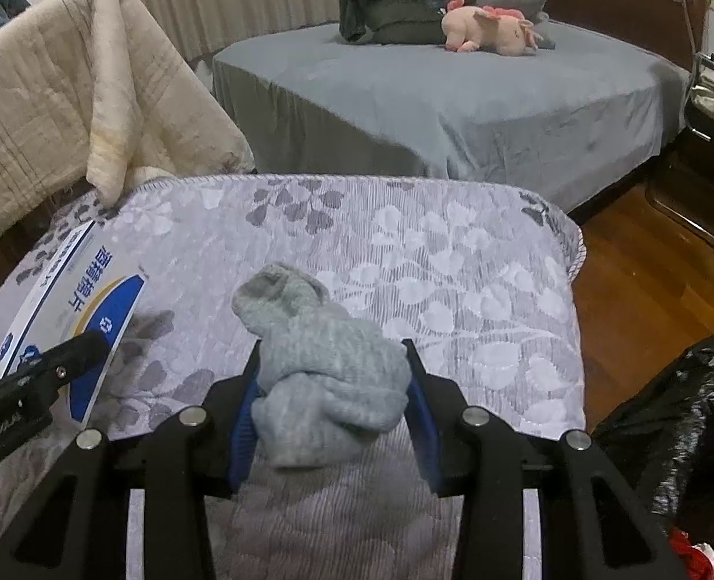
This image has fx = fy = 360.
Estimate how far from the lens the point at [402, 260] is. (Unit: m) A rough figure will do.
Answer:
Its depth is about 0.23 metres.
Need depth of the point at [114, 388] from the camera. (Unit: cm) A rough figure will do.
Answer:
Maybe 19 centimetres.
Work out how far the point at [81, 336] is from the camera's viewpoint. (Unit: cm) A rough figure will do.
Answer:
Somewhere near 14 centimetres.
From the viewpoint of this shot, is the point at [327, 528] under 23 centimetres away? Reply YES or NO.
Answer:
YES
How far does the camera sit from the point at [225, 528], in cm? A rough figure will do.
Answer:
The depth is 13 centimetres.
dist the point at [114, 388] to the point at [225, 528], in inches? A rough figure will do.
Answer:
Looks like 5 inches.
